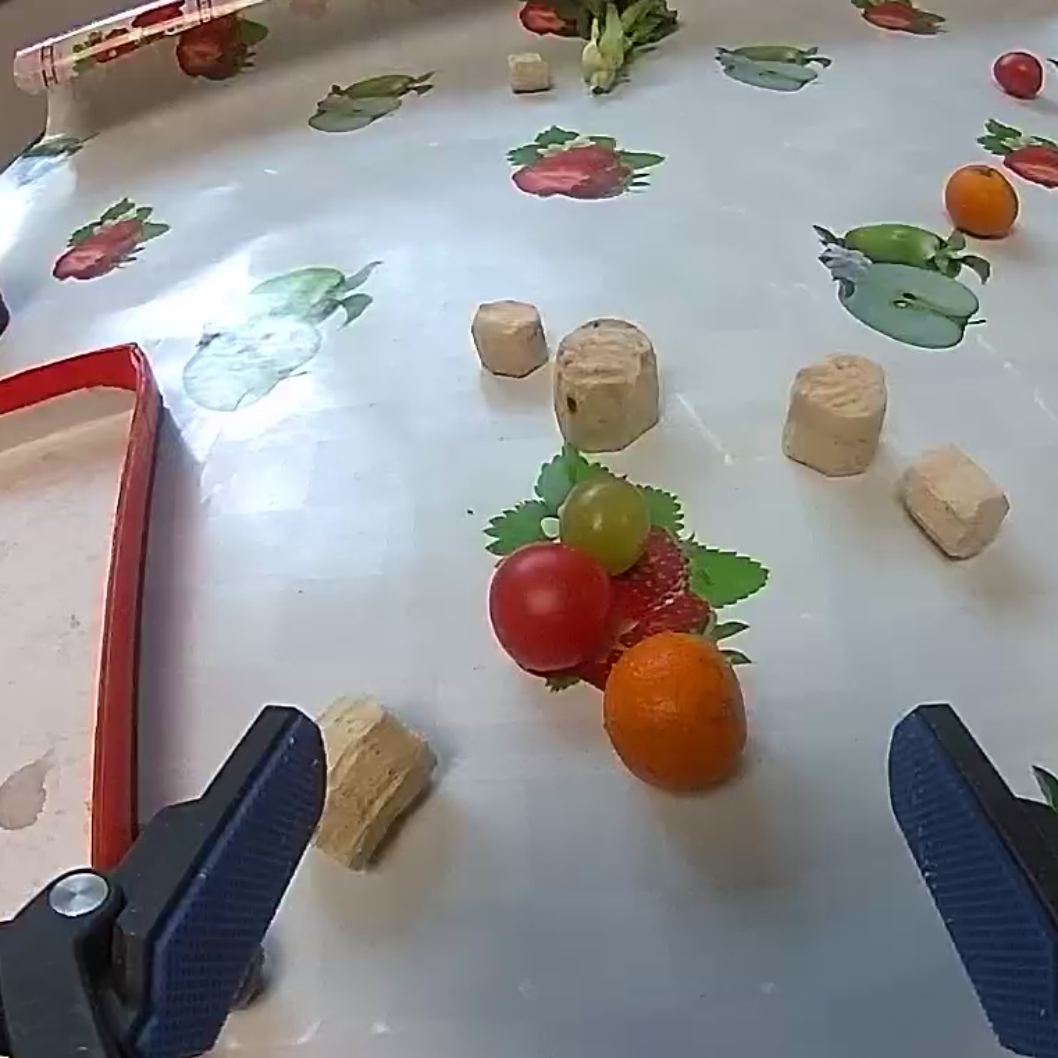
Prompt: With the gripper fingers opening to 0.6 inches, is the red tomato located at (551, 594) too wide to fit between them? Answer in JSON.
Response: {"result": true}

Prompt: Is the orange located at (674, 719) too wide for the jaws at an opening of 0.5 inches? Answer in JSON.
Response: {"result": true}

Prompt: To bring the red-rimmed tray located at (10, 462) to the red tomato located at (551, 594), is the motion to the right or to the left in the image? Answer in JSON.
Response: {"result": "right"}

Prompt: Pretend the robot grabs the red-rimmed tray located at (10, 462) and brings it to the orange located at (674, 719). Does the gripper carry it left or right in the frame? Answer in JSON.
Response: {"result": "right"}

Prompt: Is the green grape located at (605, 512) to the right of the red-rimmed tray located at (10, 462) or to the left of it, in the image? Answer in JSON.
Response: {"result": "right"}

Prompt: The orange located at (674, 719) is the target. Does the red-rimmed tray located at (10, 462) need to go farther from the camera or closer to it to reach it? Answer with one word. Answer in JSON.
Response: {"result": "closer"}

